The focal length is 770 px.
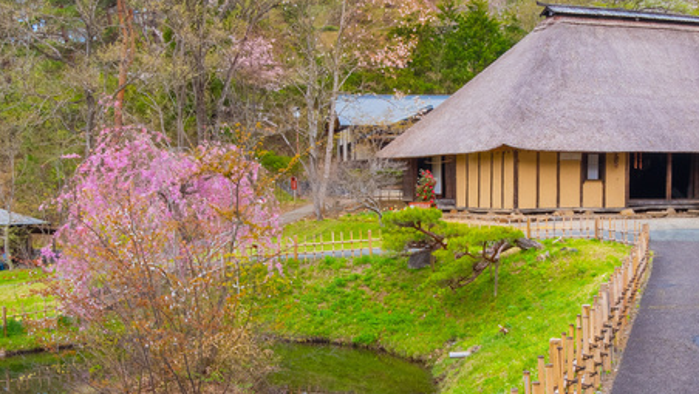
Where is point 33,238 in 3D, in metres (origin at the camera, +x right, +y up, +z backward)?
(-10.96, -1.53, -28.63)

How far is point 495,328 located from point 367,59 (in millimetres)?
19150

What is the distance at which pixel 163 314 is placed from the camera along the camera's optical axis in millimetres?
12900

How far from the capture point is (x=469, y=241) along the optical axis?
16925 millimetres

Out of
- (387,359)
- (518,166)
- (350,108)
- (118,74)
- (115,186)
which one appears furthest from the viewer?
(350,108)

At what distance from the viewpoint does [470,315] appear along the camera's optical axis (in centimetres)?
1764

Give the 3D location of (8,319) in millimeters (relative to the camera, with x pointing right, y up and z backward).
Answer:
(-8454, -3112, -20411)

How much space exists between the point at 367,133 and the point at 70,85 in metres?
11.1

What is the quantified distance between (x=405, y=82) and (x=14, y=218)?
56.5 feet

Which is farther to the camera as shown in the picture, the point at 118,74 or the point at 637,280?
the point at 118,74

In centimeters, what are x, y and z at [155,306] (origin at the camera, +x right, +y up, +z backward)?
(-307, -179, -1281)

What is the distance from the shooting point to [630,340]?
1076 cm

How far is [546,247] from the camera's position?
1826 cm

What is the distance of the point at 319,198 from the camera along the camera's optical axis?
28.3 m

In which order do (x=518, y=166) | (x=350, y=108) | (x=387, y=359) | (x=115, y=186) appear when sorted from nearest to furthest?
(x=115, y=186) < (x=387, y=359) < (x=518, y=166) < (x=350, y=108)

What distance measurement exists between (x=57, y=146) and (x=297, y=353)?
15.7m

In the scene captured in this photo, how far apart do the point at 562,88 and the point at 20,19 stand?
1797cm

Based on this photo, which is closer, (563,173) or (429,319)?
(429,319)

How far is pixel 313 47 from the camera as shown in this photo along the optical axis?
27.5 meters

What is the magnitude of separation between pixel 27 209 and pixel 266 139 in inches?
398

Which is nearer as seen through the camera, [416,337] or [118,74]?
[416,337]

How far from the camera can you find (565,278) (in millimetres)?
16544

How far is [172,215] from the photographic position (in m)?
13.1
